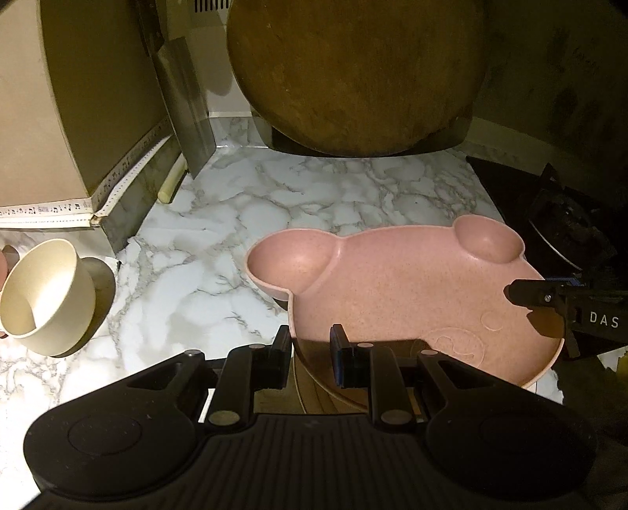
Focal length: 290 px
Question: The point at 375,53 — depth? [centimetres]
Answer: 29.6

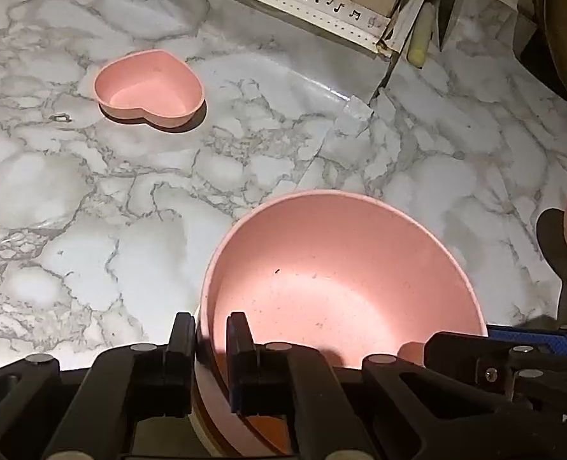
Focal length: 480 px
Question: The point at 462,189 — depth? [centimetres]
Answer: 35.6

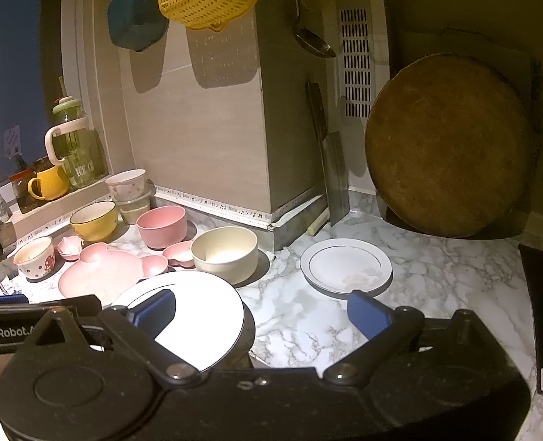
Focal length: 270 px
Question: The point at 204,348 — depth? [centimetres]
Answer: 30.3

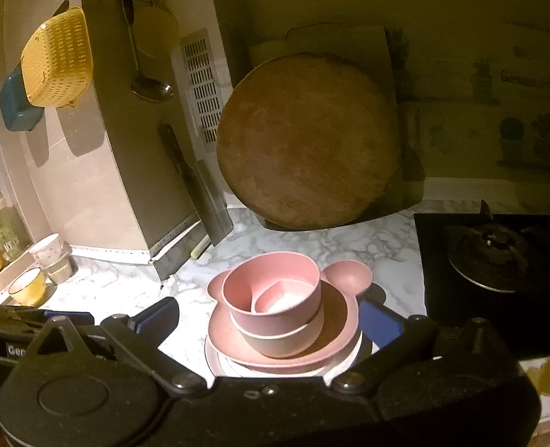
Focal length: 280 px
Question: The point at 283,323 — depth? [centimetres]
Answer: 26.4

